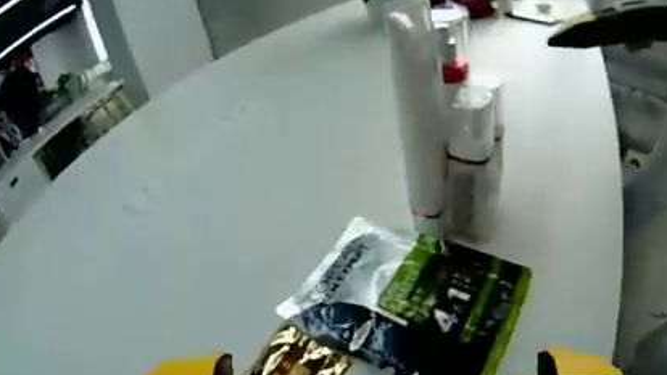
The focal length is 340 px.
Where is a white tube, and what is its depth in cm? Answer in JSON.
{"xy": [411, 32], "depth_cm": 16.3}
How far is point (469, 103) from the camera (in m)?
0.199
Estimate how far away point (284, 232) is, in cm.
31.6
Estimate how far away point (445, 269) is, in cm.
24.9
